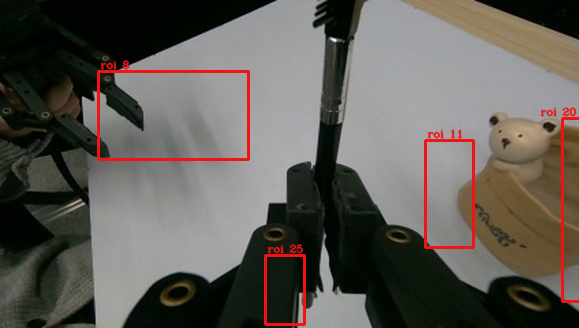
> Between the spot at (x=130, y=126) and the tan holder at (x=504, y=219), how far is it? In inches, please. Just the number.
16.7
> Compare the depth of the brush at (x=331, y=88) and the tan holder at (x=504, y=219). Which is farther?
tan holder
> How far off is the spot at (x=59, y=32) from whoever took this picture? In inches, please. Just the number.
10.0
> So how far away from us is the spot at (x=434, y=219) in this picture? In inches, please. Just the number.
9.5
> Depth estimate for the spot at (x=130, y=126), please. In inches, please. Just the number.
15.9
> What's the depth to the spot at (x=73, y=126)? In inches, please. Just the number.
9.0
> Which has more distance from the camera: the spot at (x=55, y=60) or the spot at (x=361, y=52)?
spot at (x=361, y=52)
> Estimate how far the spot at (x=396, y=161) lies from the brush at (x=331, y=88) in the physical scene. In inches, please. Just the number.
8.9
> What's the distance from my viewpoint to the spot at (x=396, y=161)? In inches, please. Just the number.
11.1
